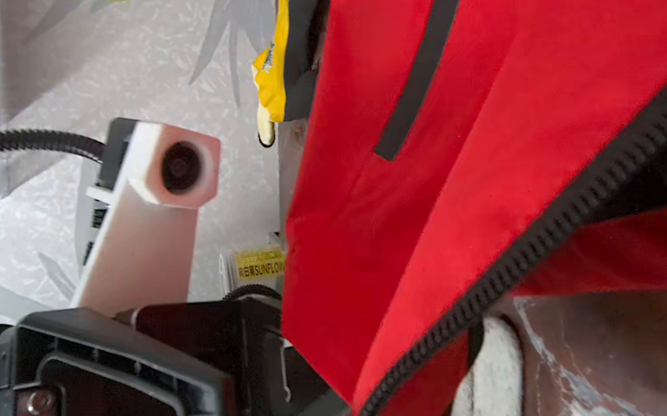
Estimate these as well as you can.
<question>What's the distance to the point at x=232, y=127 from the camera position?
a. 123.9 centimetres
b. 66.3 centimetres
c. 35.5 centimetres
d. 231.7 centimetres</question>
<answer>b</answer>
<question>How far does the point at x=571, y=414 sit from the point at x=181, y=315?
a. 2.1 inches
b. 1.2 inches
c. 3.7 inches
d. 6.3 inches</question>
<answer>d</answer>
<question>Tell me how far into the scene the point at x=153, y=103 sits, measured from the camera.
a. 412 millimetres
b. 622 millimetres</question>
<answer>b</answer>
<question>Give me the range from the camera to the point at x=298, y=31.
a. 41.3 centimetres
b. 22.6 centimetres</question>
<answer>a</answer>
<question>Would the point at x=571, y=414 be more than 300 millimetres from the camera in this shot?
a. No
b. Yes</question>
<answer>a</answer>
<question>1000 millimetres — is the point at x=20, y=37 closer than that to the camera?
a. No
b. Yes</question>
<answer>b</answer>
